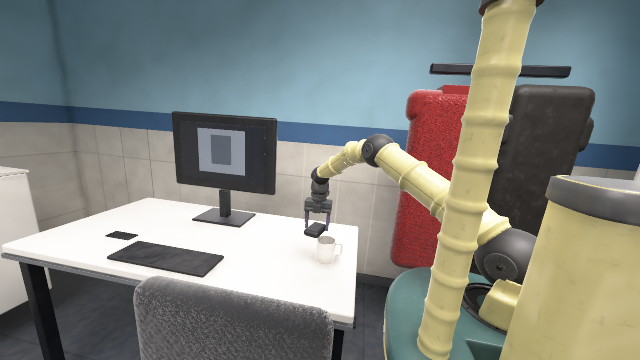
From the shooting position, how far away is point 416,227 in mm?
1255

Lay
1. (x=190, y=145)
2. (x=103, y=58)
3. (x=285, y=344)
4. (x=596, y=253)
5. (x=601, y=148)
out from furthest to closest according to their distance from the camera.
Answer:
(x=103, y=58) > (x=601, y=148) > (x=190, y=145) > (x=285, y=344) > (x=596, y=253)

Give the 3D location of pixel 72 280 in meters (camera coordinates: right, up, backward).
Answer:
(-1.959, -0.796, -1.833)

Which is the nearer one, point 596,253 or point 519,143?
point 596,253

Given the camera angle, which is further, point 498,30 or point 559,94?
point 559,94

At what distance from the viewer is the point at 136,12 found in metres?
1.915

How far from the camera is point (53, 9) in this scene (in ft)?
6.706

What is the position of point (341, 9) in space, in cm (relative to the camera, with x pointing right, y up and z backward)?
(15.2, 120.9, -164.2)

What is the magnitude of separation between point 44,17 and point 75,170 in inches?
53.44

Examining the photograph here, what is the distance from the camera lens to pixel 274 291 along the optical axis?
816 millimetres

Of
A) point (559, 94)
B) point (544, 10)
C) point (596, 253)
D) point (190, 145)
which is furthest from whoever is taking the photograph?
point (544, 10)

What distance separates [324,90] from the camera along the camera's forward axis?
1.780 m

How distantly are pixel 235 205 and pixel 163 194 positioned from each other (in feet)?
2.495

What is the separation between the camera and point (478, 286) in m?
0.512

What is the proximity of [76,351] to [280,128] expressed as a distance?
1837mm

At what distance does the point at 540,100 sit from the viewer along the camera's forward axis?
1020 millimetres

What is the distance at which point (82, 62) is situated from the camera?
210.5cm

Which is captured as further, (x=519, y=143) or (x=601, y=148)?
(x=601, y=148)

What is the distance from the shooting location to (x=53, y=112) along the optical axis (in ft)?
6.977

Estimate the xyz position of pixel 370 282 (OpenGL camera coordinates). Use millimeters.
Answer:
(445, -903, -2038)

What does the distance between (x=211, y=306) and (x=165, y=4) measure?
7.875 feet

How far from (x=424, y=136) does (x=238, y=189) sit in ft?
3.381

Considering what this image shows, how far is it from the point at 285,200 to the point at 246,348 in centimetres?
160.0
